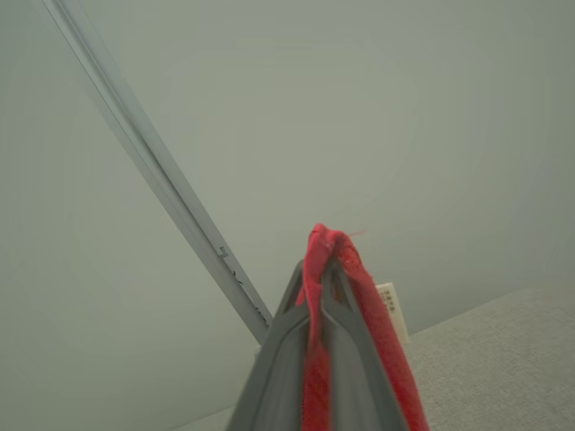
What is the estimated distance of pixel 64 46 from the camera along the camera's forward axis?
52.5 cm

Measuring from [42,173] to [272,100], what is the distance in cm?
46.3

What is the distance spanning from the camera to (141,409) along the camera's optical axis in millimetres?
753

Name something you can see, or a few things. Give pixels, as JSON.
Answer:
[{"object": "jersey", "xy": [330, 245]}]

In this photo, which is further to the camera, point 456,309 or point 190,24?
point 456,309

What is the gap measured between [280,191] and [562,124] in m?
0.527

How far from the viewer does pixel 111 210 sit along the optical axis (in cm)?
61.1

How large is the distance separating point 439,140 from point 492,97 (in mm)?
111

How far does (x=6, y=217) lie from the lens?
627mm

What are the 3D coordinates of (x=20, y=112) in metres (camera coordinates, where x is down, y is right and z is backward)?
(-0.184, -0.480, -0.569)

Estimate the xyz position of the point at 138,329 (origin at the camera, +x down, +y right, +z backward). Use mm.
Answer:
(263, -341, -684)

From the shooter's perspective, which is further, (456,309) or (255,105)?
(456,309)

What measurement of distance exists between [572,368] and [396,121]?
42.6 cm

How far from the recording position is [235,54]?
1.661 ft

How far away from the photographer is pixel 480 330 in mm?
302

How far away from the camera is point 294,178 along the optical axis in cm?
56.0

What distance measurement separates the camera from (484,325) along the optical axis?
0.307m

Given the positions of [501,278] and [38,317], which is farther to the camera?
[38,317]
